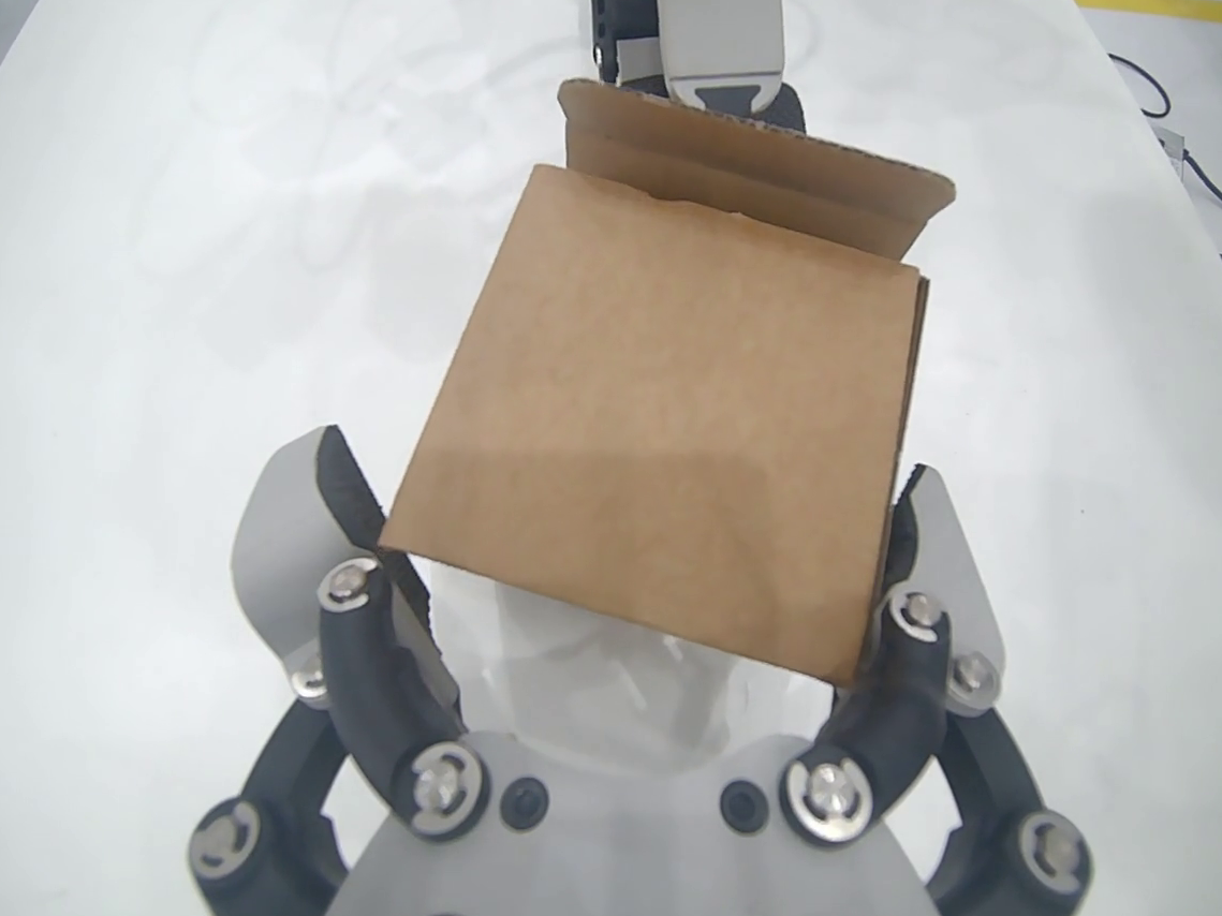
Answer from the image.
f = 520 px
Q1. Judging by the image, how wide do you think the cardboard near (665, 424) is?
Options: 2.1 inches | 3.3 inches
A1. 3.3 inches

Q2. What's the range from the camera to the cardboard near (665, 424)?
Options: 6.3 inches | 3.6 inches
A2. 3.6 inches

